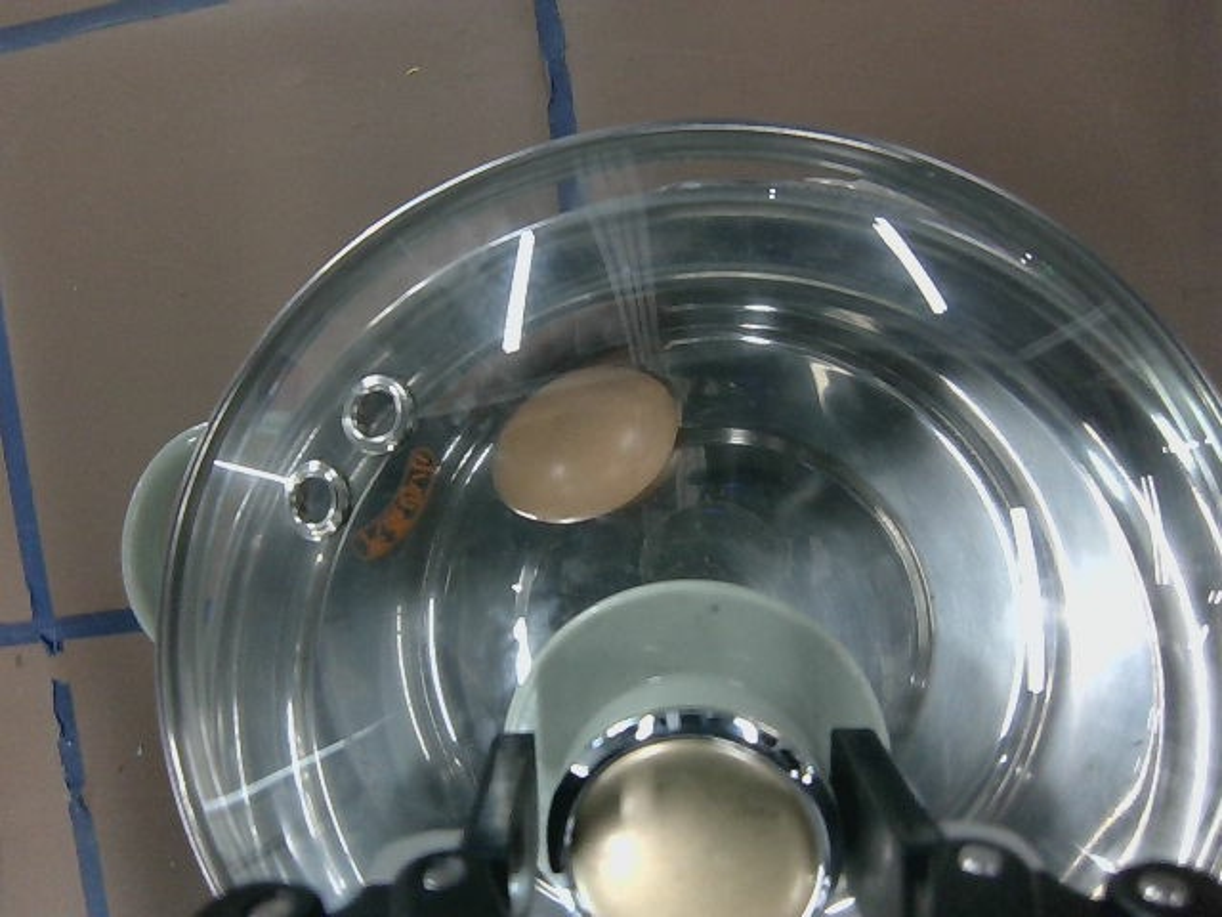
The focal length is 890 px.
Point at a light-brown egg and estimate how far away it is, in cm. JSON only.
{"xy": [587, 444], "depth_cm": 23.9}
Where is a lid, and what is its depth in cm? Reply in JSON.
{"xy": [799, 367], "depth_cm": 22.7}
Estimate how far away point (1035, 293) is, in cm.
18.7
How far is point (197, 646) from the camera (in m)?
0.201
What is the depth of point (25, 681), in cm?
36.8
